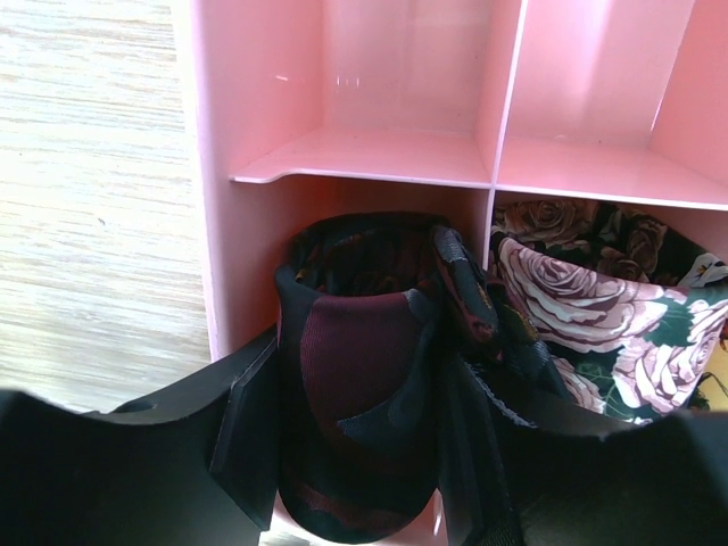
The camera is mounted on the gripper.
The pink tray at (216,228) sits 0.097 metres from the camera.
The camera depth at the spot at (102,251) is 0.207 metres.
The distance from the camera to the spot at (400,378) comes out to 0.105 metres.
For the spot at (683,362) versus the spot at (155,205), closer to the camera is the spot at (683,362).
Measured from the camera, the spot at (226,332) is 0.110 metres away.
